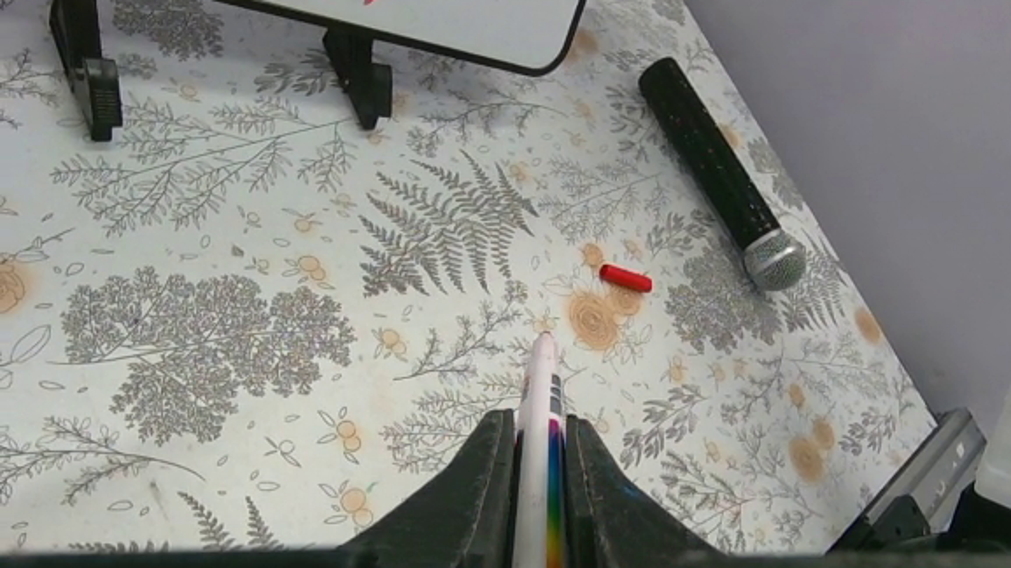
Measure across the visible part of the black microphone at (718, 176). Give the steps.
Physical span ≈ 23.0 cm
Endpoints: (646, 70), (791, 285)
Span in pixels = √((791 - 646)² + (285 - 70)²) = 259 px
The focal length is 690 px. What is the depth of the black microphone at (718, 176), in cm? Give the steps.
Depth = focal length × physical span / span in pixels = 690 × 23.0 / 259 = 61.3 cm
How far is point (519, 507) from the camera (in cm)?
11.3
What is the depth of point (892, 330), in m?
0.758
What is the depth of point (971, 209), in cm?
67.2
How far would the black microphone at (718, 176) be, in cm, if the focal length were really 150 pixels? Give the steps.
Depth = focal length × physical span / span in pixels = 150 × 23.0 / 259 = 13.3 cm
